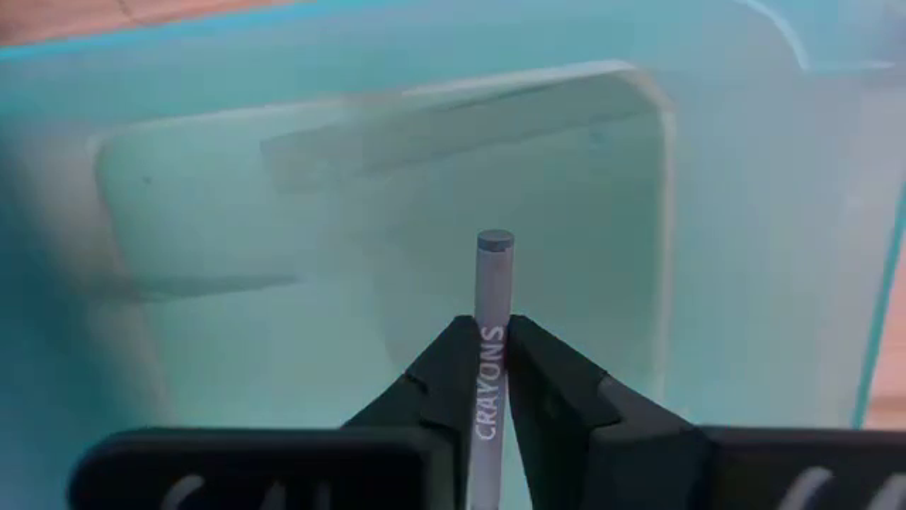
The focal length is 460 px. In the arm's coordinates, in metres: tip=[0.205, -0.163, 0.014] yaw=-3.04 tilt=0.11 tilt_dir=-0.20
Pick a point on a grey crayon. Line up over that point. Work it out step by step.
Grey crayon: pixel (494, 276)
Going straight down, the gripper lands at: (500, 293)
Gap right in the image ~ -0.001 m
Gap up in the image ~ 0.018 m
Image right, in the arm's axes = (cos(yaw), sin(yaw)) = (cos(-3.04), sin(-3.04)) = (-0.995, -0.101)
Image up, in the arm's axes = (-sin(yaw), cos(yaw)) = (0.101, -0.995)
Move = gap right * image right + gap up * image up = -0.001 * (-0.995, -0.101) + 0.018 * (0.101, -0.995) = (0.003, -0.018) m
New position = tip + move = (0.205, -0.163) + (0.003, -0.018) = (0.208, -0.181) m
Distance to move = sqrt(0.003**2 + (-0.018)**2) = 0.018 m
Lined up before the move (within 0.02 m)? 0.018 < 0.02, so yes
